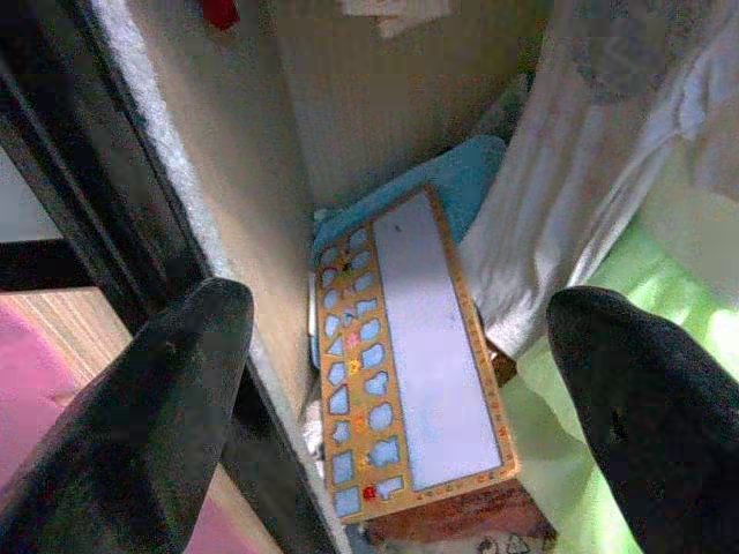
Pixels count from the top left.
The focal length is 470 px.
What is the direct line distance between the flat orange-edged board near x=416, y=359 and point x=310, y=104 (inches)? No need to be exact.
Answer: 14 inches
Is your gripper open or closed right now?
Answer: It is open.
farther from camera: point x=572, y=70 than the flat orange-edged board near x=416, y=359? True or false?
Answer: False
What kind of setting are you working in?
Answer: It looks like a cluttered indoor nook, with a pale panel on one side and hanging fabric on the other.
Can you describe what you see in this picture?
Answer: Two dark gripper fingers are spread apart above an orange-edged board with a white panel and rows of cut-out shapes, with a blue item behind it and pale and green fabric to the right.
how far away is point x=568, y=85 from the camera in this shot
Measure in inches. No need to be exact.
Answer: 15 inches
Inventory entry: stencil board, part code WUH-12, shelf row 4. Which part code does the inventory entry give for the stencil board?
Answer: The part code given is WUH-12.
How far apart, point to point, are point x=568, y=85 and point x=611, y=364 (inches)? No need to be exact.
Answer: 15 inches
